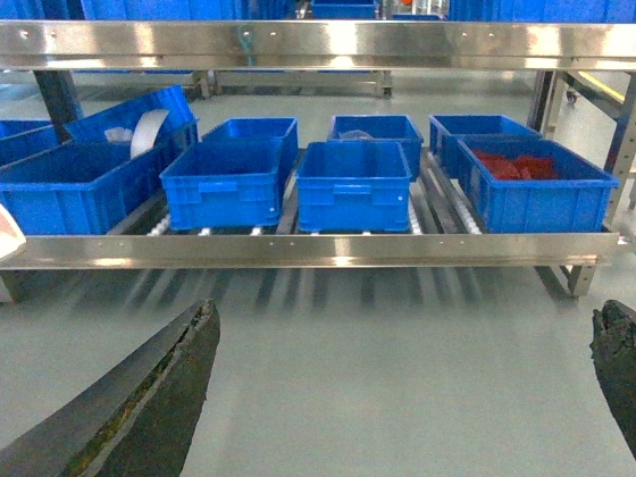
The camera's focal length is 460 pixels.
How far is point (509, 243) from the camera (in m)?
1.26
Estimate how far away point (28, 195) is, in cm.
119.7
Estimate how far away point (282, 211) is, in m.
1.41
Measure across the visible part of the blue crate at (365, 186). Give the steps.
Actual span ≈ 30.0 cm
Endpoints: (298, 186), (408, 186)
Apparent span = 408 - 298 = 110 px
